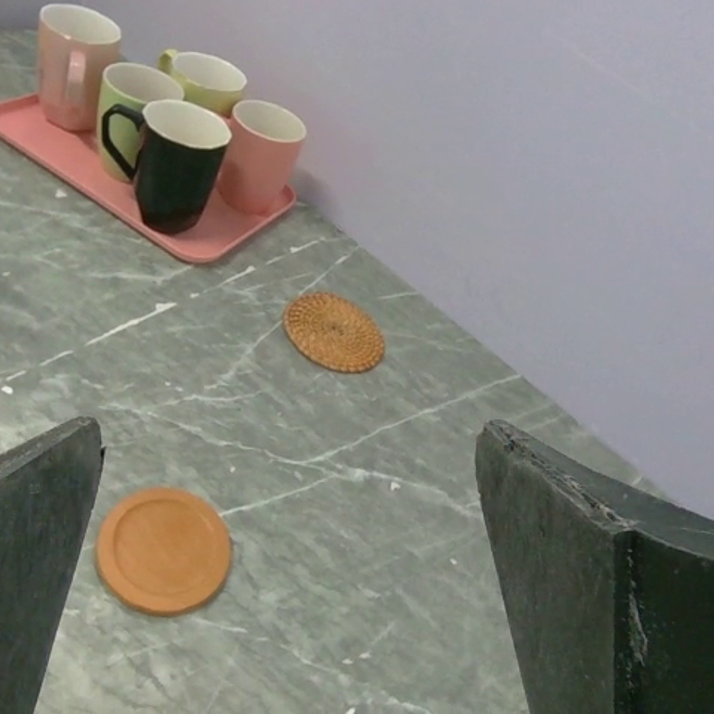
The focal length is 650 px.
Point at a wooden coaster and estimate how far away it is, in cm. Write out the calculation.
Location: (333, 333)
Edge pixels: (286, 308), (381, 356)
Apparent size = √((381 - 286)² + (356 - 308)²) = 106 px
Actual size ≈ 10.8 cm
Distance = focal length · actual size / apparent size = 650 · 10.8 / 106 = 66.2 cm
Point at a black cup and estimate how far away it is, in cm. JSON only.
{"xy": [176, 170], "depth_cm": 59.9}
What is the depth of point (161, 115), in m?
0.607
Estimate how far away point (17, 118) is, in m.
0.710
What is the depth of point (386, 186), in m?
0.743
